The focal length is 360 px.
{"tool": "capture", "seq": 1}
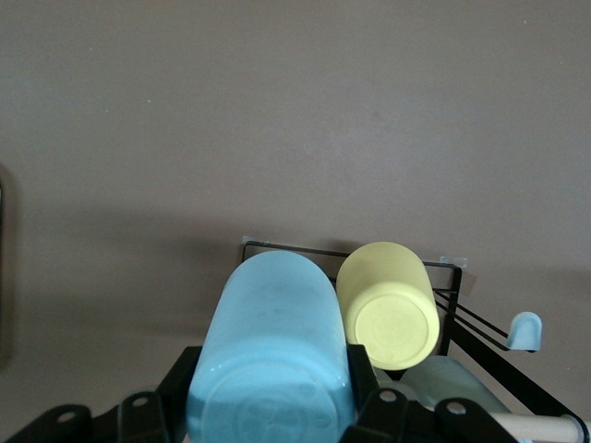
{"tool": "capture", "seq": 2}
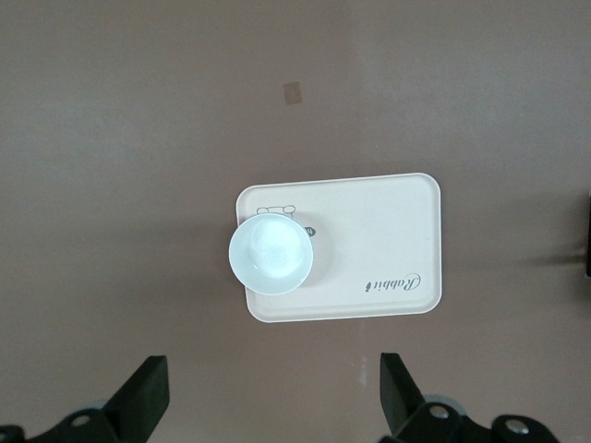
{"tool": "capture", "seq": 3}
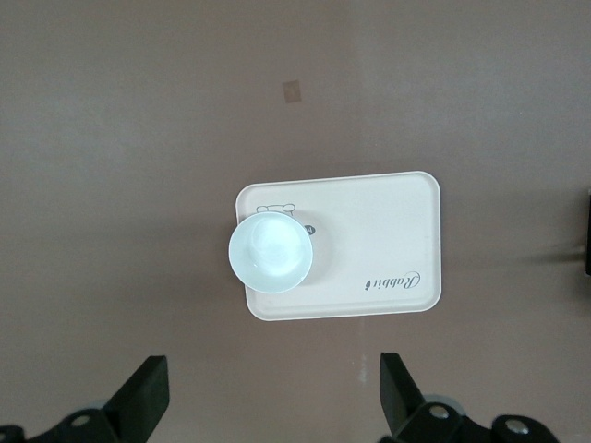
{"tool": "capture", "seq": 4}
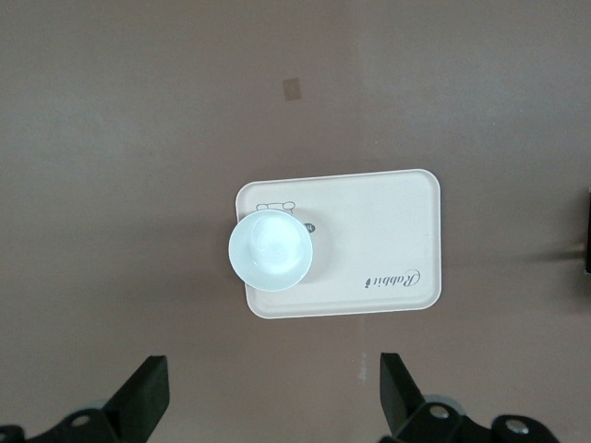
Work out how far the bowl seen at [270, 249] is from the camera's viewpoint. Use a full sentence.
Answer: Along the camera's viewing axis, the bowl seen at [270, 249] is 54.5 centimeters out.
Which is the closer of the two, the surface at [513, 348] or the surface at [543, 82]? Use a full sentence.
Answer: Between the surface at [513, 348] and the surface at [543, 82], the one closer to the camera is the surface at [543, 82].
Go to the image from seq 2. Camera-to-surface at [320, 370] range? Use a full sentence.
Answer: From the lens, the surface at [320, 370] is about 59.4 centimeters away.
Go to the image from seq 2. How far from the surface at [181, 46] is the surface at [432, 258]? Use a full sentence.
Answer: The actual distance between the surface at [432, 258] and the surface at [181, 46] is close to 48.9 centimeters.
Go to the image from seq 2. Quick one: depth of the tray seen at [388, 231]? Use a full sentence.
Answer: The tray seen at [388, 231] appears at a camera distance of 54.7 centimeters.
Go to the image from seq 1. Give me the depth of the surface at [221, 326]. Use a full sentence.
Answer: The distance between the camera and the surface at [221, 326] comes out to 13.9 centimeters.
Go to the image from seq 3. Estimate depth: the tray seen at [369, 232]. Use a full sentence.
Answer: The range from the camera to the tray seen at [369, 232] is 54.9 centimeters.
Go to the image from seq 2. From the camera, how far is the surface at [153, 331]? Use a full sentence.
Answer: Measured from the camera, the surface at [153, 331] is 59.4 centimeters away.
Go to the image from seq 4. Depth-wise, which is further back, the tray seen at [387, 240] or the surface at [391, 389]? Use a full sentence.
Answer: Of the tray seen at [387, 240] and the surface at [391, 389], the more distant from the viewpoint is the tray seen at [387, 240].
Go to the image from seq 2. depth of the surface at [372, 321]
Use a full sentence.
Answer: The image puts the surface at [372, 321] at a depth of 57.5 centimeters.
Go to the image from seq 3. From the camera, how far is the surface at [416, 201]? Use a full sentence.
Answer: The scene depth at the surface at [416, 201] is 53.7 centimeters.
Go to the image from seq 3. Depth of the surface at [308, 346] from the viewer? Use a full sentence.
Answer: Relative to the camera, the surface at [308, 346] sits at a depth of 58.9 centimeters.
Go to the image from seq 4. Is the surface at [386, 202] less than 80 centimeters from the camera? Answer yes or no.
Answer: yes
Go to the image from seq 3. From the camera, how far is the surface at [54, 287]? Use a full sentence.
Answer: As far as I can tell, the surface at [54, 287] is 58.9 centimeters from the camera.
